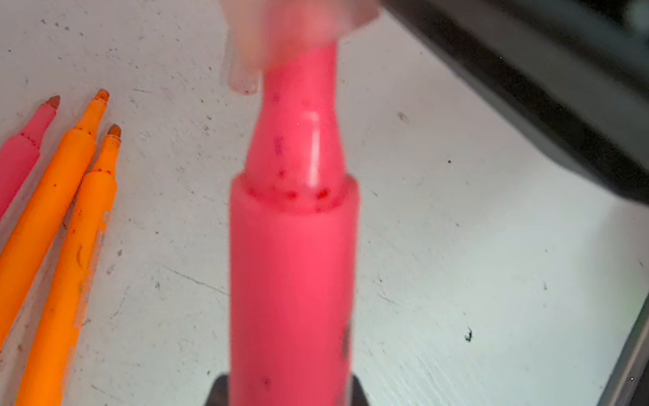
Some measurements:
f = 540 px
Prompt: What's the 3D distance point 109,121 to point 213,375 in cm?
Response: Looks like 11.7 cm.

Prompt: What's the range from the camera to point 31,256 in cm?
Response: Maybe 20.9 cm.

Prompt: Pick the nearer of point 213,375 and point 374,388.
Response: It looks like point 213,375 is nearer.

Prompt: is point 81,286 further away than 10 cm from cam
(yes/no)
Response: Yes.

